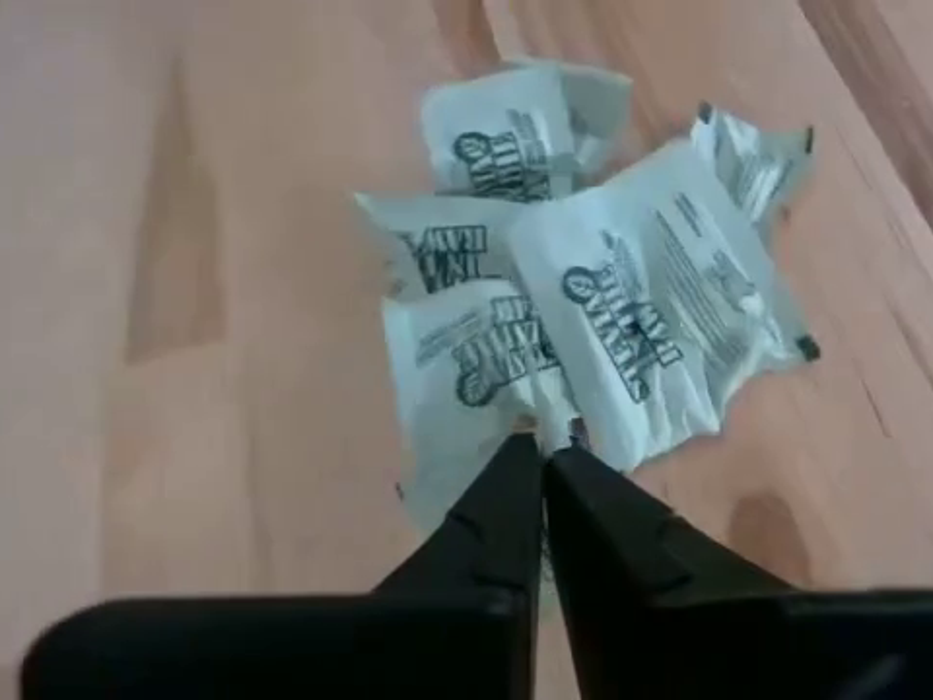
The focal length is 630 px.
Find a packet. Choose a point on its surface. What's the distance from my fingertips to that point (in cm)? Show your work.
Where the fingertips would meet: pixel (551, 459), depth ≈ 10.9 cm
Packet: pixel (498, 135), depth ≈ 14.4 cm
Ahead = object depth − fingertip depth = 14.4 − 10.9 = 3.5 cm
Right of the fingertips ≈ -0.9 cm
Down from the fingertips ≈ -6.9 cm
Straight-line distance = √(ahead² + right² + down²) = √(3.5² + (-0.9)² + (-6.9)²) = 7.8 cm
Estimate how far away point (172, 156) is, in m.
0.205
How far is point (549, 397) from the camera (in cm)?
13.3
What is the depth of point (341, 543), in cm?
14.7
